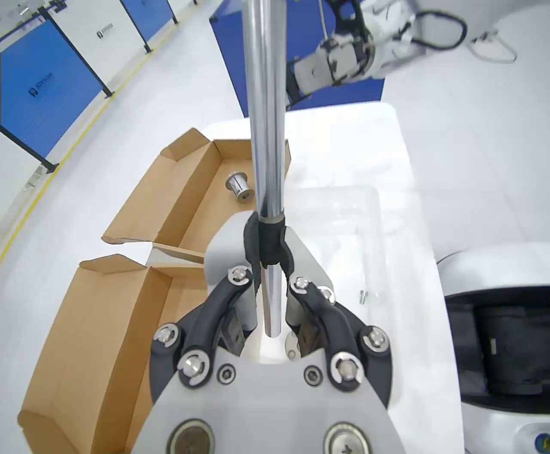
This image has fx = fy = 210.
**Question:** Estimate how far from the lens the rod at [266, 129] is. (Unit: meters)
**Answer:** 0.09 meters.

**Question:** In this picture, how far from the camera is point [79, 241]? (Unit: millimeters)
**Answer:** 1548 millimeters.

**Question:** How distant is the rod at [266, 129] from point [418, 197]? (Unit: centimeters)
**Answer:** 43 centimeters.

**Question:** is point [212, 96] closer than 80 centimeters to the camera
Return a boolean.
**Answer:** False

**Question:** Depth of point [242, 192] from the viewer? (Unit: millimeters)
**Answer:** 468 millimeters.

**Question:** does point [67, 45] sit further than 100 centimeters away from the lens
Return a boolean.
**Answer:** True

